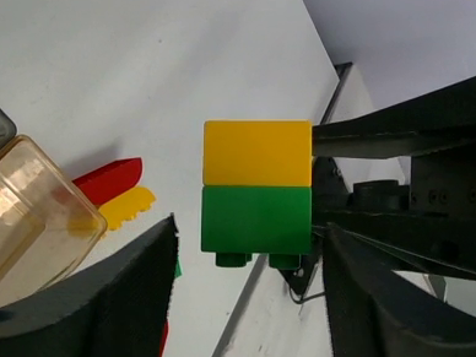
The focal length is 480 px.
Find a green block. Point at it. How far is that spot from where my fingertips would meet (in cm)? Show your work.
Where the fingertips would meet: at (246, 228), depth ≈ 14.9 cm
Green block: at (247, 220), depth ≈ 13.8 cm
Ahead = object depth − fingertip depth = 13.8 − 14.9 = -1.1 cm
Right of the fingertips ≈ 0.1 cm
Down from the fingertips ≈ -0.4 cm
Distance = √(ahead² + right² + down²) = √((-1.1)² + 0.1² + (-0.4)²) = 1.2 cm
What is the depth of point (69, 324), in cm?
7.2
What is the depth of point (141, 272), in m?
0.109
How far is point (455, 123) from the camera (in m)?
0.164
